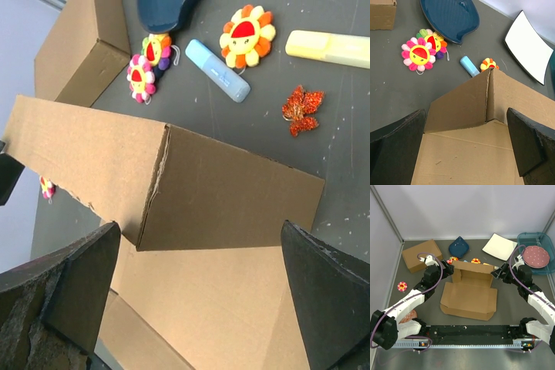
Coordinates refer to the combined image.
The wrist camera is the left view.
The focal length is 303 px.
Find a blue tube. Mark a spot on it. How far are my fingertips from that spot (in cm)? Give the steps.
Where the fingertips would meet: at (200, 228), depth ≈ 14.9 cm
Blue tube: at (217, 71), depth ≈ 34.7 cm
Forward = object depth − fingertip depth = 34.7 − 14.9 = 19.8 cm
Right of the fingertips ≈ 1.5 cm
Down from the fingertips ≈ -15.4 cm
Distance = √(forward² + right² + down²) = √(19.8² + 1.5² + (-15.4)²) = 25.1 cm
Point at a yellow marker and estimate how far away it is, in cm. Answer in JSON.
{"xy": [357, 52], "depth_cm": 24.6}
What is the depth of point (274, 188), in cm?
20.8
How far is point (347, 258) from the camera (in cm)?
9.9
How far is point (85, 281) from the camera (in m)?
0.107
